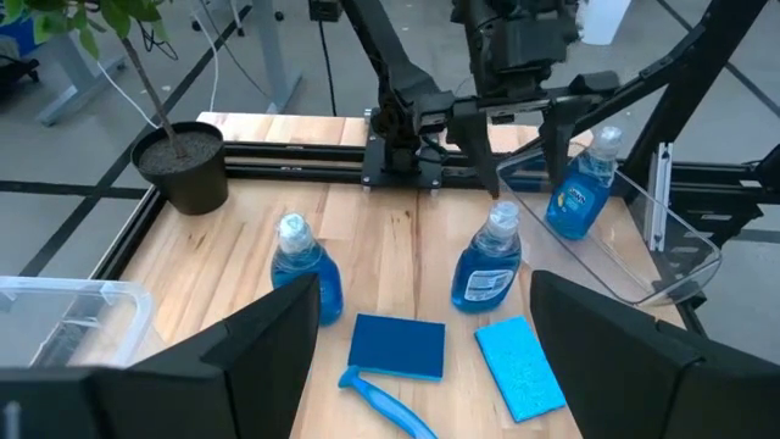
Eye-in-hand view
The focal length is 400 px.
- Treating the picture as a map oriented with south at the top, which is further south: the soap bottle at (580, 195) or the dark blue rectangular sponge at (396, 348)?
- the soap bottle
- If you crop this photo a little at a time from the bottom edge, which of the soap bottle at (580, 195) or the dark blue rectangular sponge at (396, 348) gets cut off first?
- the dark blue rectangular sponge
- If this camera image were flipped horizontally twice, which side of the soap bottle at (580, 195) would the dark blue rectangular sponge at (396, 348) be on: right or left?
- left
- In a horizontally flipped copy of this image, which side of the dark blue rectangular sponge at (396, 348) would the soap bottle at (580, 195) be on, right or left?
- left
